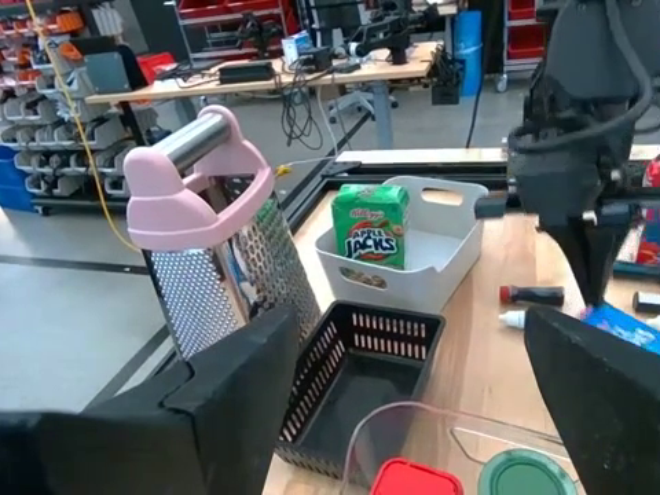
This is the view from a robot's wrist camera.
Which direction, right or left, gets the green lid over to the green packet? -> left
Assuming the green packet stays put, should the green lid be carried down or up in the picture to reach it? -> up
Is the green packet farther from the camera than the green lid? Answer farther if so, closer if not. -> farther
